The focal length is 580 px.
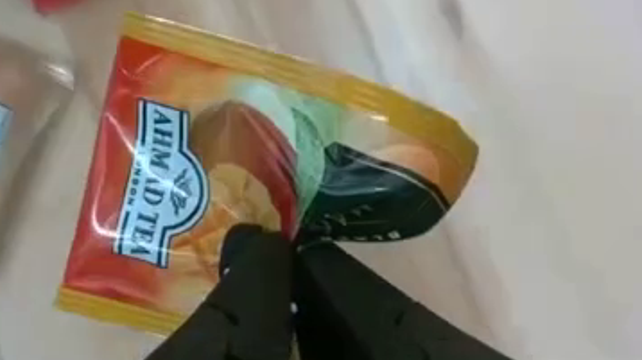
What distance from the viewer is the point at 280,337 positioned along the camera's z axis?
0.067m

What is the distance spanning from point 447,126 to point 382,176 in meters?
0.013

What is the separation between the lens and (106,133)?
109 mm

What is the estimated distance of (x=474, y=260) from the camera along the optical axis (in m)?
0.159

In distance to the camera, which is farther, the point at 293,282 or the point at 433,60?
the point at 433,60

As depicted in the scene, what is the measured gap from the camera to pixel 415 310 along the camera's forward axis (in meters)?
0.076

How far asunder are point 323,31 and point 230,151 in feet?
0.223

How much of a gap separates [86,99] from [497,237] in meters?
0.115

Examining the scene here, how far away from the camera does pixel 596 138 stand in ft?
0.539

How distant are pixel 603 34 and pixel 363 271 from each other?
116 mm

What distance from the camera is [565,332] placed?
161 mm

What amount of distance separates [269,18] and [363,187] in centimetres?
7.9

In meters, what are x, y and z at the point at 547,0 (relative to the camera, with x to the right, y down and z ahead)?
(0.061, -0.049, 0.165)

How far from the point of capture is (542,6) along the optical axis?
0.165m

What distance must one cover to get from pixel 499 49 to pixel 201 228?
10.0cm

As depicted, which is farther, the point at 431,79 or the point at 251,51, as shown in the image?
the point at 431,79

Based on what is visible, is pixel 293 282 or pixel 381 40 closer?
pixel 293 282

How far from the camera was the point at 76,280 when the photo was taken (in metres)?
0.114

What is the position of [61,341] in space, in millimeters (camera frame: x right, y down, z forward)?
(-68, 42, 146)

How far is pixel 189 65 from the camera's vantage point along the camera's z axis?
0.104 metres

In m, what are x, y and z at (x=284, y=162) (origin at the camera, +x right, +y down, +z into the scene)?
(-0.006, -0.003, 0.099)
